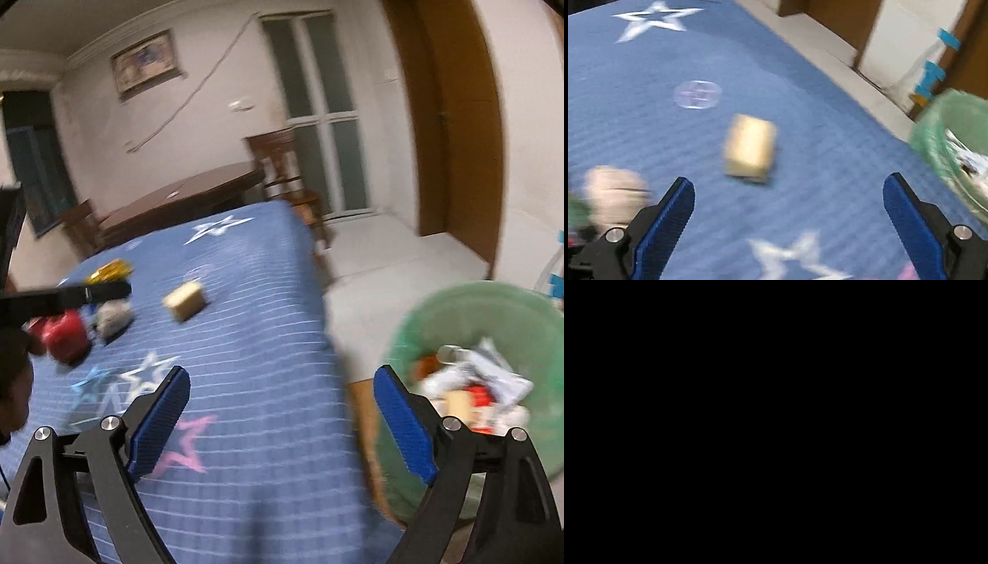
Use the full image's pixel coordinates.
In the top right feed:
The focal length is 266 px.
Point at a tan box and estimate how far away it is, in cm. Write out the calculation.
Pixel: (751, 150)
Endpoints: (742, 178), (757, 118)
Apparent span = √((757 − 742)² + (178 − 118)²) = 62 px
Real span ≈ 4.9 cm
Depth = focal length × real span ÷ apparent span = 266 × 4.9 ÷ 62 = 21.0 cm
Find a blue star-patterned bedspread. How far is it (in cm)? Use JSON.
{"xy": [701, 50], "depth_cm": 31.6}
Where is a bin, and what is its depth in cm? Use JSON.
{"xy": [930, 136], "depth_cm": 31.0}
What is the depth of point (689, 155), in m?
0.209
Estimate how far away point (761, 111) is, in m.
0.256
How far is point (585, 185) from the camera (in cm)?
16.4
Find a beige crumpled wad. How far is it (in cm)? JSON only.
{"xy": [615, 193], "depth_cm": 14.0}
